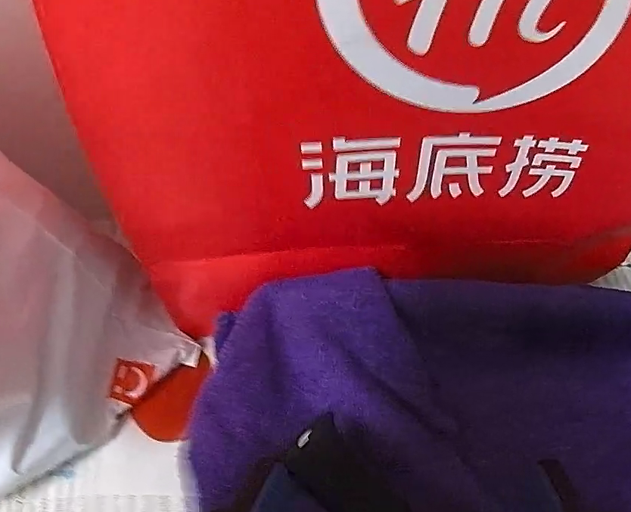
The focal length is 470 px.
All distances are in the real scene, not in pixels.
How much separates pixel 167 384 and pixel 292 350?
68 mm

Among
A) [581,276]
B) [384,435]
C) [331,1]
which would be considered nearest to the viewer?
[331,1]

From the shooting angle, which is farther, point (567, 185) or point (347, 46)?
point (567, 185)

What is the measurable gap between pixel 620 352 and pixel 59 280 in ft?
0.79

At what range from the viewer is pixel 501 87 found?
0.393 feet

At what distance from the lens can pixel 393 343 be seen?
0.17 m

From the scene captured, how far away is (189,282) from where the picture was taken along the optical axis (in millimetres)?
181

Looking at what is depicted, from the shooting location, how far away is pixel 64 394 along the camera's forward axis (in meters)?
0.16

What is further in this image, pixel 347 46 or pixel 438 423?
pixel 438 423

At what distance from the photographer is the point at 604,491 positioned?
0.480ft

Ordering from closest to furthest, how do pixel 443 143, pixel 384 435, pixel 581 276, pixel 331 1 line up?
pixel 331 1, pixel 443 143, pixel 384 435, pixel 581 276

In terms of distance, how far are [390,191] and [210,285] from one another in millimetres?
79

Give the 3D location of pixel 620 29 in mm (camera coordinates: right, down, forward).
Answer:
(81, -71, 102)

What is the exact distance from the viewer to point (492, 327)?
17.8cm

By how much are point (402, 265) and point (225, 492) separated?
0.11 metres

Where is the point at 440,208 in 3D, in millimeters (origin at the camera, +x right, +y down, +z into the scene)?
(43, -17, 157)

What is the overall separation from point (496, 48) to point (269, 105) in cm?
6.2

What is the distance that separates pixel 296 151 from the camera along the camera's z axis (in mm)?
136

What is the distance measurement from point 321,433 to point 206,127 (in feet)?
0.37

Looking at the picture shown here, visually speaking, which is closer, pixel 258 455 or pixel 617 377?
pixel 258 455

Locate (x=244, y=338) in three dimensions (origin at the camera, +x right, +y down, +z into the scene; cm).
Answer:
(-2.6, 2.9, 16.5)

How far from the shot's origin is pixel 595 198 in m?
0.16

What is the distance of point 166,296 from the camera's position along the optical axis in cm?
18.9
